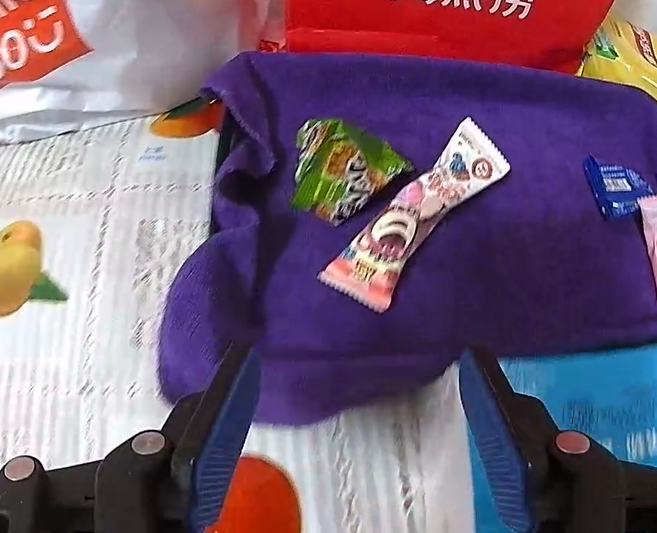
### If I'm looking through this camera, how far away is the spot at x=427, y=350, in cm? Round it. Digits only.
22

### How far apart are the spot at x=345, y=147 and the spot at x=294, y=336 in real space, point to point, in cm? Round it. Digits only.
9

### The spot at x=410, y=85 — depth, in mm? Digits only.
292

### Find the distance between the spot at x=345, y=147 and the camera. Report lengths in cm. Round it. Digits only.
20

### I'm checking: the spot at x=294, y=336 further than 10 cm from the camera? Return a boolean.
true

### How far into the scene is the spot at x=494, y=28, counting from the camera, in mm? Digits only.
262

